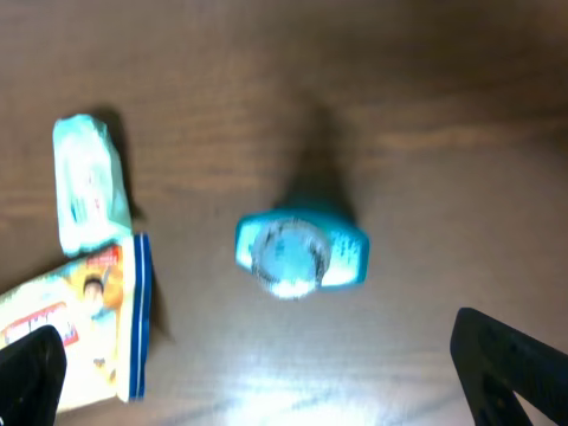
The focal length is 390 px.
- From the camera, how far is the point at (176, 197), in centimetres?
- 34.2 cm
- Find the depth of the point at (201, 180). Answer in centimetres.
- 34.0 cm
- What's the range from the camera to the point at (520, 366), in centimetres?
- 7.6 cm
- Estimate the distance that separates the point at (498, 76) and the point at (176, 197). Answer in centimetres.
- 28.3 cm
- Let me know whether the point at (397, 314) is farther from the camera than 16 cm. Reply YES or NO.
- YES
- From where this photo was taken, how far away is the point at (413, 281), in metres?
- 0.317 m
